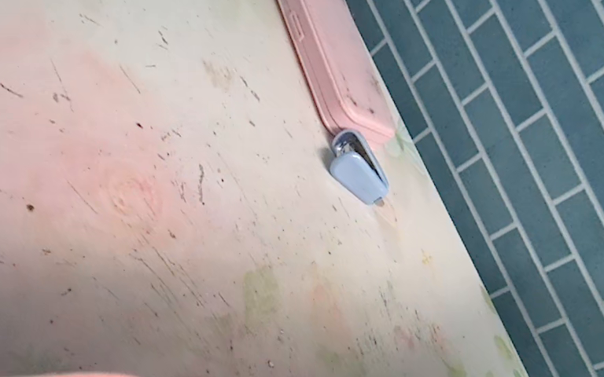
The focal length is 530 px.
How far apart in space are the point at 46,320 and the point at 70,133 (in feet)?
0.330

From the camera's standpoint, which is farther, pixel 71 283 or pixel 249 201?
pixel 249 201

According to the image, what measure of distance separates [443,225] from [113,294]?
1.460ft

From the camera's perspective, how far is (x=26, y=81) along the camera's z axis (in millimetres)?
280

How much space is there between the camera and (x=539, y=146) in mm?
658

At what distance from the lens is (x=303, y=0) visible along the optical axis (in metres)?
0.532

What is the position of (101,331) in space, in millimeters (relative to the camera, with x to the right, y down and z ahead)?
(-91, 61, 231)

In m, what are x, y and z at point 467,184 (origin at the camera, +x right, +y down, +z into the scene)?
(0.214, 0.001, 0.707)

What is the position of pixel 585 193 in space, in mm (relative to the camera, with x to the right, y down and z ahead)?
(328, 11, 628)

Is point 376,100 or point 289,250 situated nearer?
point 289,250

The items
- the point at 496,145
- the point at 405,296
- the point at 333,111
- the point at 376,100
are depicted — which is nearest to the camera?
the point at 405,296

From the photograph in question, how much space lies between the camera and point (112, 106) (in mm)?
314

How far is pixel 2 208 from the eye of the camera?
0.232m

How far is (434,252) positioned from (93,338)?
39.8cm

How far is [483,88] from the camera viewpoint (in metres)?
0.696

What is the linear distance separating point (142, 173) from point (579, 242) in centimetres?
53.4

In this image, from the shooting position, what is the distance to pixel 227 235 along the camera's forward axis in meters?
0.328

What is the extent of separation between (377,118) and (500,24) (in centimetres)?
26.0

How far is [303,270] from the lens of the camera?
36.7cm

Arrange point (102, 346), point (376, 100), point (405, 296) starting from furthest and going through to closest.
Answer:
point (376, 100) > point (405, 296) > point (102, 346)

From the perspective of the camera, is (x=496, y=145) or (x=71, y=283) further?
(x=496, y=145)

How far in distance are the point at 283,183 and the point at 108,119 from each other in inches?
5.43

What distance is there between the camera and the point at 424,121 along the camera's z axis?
739 mm
